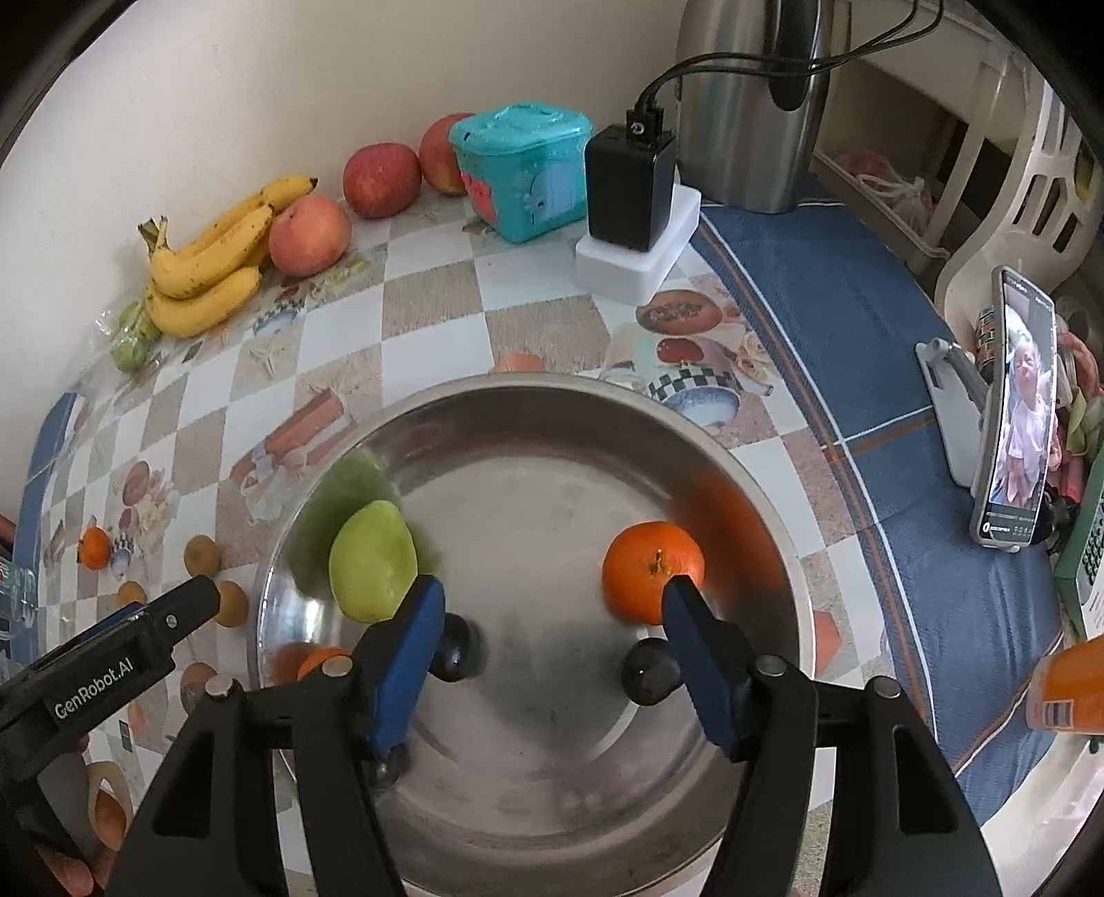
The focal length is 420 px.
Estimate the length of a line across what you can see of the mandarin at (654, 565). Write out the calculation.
True size ≈ 4.3 cm
Edge pixels: (608, 609), (689, 533)
Size in the image = √((689 − 608)² + (609 − 533)²) = 111 px
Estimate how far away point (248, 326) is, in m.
0.27
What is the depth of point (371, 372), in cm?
23.5
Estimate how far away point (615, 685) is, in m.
0.16
